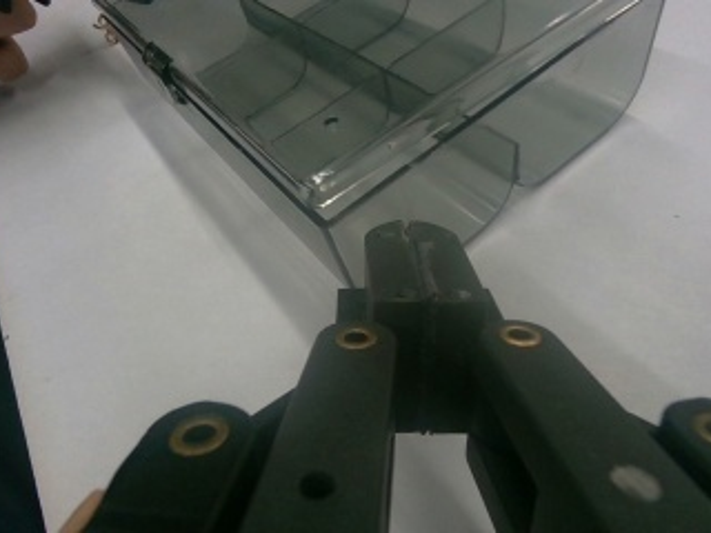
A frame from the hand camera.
Query: Which of these two is further from the camera: point [665, 274], point [652, 147]?
Result: Point [652, 147] is more distant.
Query: Estimate how far point [147, 338] lies from point [309, 303] in the physical scene. [inches]
Result: About 2.2 inches apart.
Query: Point [223, 369] — depth (inches)?
Result: The depth is 5.6 inches.
Query: Find the depth of point [147, 338]. [inches]
Result: I'd say 6.2 inches.
Query: Not the pixel distance, the real one: how far is point [665, 274] from point [223, 369] (inches)?
Result: About 5.0 inches apart.
